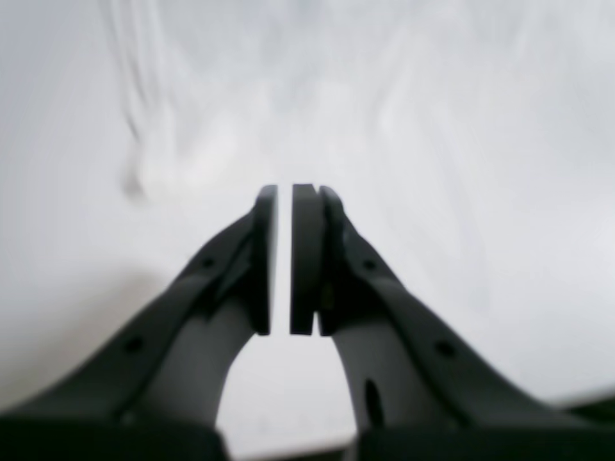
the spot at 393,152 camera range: 22.6 cm
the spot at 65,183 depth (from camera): 19.5 cm
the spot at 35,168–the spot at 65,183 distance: 1.9 cm
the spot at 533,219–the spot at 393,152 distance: 10.8 cm
